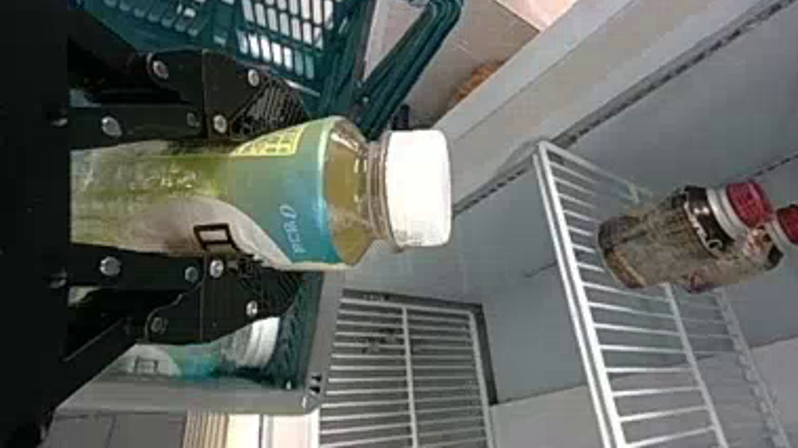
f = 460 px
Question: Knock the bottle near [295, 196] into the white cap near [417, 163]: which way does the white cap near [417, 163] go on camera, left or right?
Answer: Right.

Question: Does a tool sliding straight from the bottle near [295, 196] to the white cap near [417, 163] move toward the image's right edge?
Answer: Yes.

